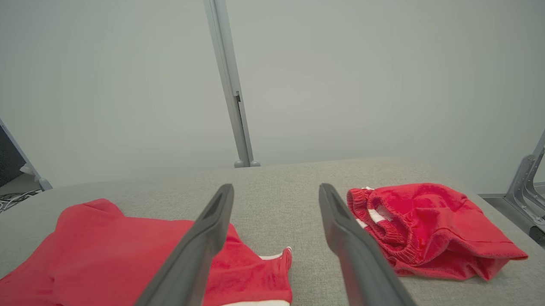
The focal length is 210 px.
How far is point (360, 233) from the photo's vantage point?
7.3cm

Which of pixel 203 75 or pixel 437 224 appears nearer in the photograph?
pixel 437 224

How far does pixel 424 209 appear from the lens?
0.25 m

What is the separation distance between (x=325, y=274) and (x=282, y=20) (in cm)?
65.0

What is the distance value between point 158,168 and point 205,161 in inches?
8.41

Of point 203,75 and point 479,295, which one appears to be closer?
point 479,295

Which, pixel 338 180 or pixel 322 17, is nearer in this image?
pixel 338 180

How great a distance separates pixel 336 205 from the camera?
0.09 m

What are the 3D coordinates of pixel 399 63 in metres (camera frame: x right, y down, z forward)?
(0.375, -0.264, 0.642)

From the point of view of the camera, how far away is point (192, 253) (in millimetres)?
65

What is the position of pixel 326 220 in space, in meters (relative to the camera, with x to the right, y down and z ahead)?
(0.023, 0.029, 0.087)

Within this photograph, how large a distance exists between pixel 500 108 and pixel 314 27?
64.1cm

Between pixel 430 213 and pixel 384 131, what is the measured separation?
1.806 ft

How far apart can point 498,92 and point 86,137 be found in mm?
1484

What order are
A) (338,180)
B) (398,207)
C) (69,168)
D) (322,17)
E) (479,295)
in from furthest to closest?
(69,168) > (322,17) > (338,180) > (398,207) > (479,295)

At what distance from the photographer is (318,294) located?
215 mm

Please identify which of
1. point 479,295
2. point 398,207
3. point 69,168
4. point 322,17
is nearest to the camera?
point 479,295

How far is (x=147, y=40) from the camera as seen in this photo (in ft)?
2.27

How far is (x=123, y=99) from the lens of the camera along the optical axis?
781 mm

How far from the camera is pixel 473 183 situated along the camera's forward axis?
30.47 inches

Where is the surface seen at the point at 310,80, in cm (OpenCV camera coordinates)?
(11.9, -22.8, 68.6)

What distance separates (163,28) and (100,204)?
1.869ft

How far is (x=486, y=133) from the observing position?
69.4 cm
